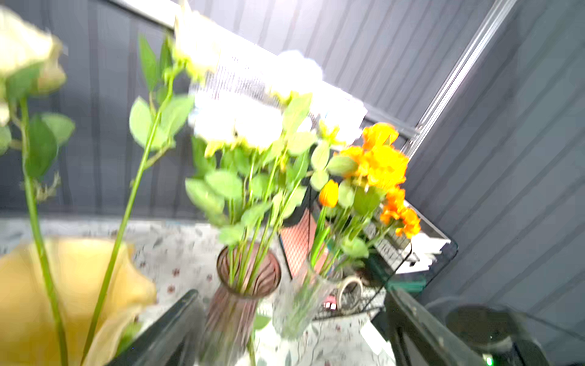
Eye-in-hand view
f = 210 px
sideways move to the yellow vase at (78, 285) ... Left 0.246m.
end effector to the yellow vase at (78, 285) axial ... 0.099m.
